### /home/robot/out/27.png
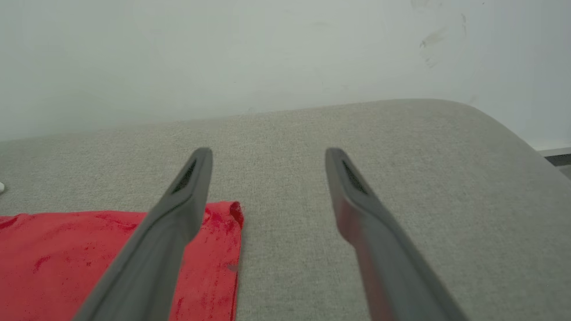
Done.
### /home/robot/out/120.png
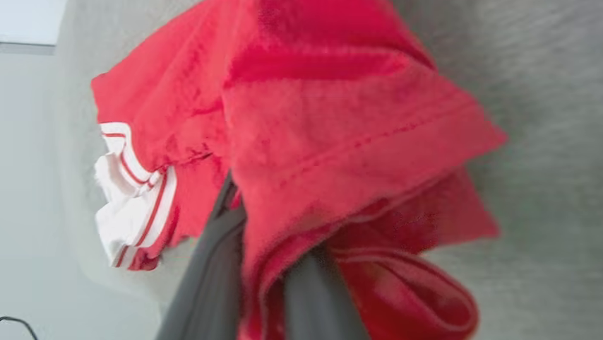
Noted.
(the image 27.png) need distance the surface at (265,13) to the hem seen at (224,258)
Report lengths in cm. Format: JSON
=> {"estimate_cm": 41.4}
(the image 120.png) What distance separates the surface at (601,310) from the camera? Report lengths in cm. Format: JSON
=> {"estimate_cm": 11.4}
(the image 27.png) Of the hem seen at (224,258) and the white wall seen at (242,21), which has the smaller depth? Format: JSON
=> {"estimate": "hem"}
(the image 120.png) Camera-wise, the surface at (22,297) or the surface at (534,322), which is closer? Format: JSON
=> {"estimate": "surface at (534,322)"}
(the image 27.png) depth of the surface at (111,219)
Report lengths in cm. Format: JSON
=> {"estimate_cm": 23.7}
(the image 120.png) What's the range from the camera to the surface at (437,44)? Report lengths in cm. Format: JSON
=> {"estimate_cm": 12.1}
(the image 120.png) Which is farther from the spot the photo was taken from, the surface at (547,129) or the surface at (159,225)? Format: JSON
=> {"estimate": "surface at (159,225)"}
